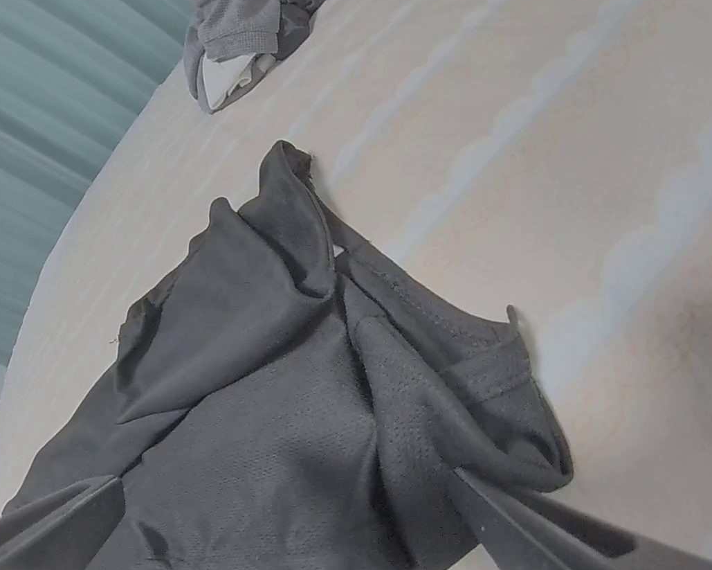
farther of the surface at x=349, y=87 and the surface at x=430, y=350: the surface at x=349, y=87
the surface at x=512, y=334 observed depth: 10.7 cm
distance from camera to the surface at x=90, y=305: 41.0 cm
the surface at x=563, y=469 distance from lens: 8.7 cm
true distance the surface at x=539, y=248 to the surface at x=90, y=305: 51.8 cm
the surface at x=539, y=248 depth: 11.8 cm
